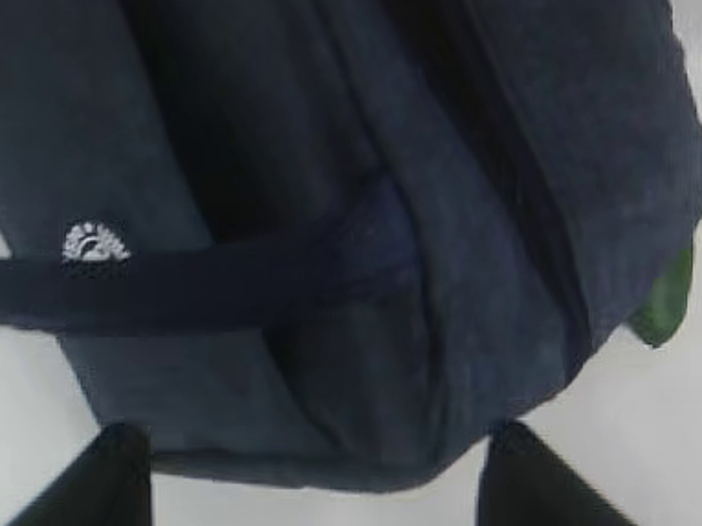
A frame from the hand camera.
Is the point at x=275, y=127 farther from the camera than the point at x=63, y=424, or is it the other way around?
point at x=63, y=424

Is the point at x=92, y=358 farther from the camera than the point at x=96, y=116, or is it the other way around?
point at x=92, y=358

What distance is the point at x=517, y=259 from the camera at? Use inches.
8

what is distance of the point at x=264, y=105 to the camera
Use inches.
7

Estimate depth: the point at x=460, y=63. Use inches.
8

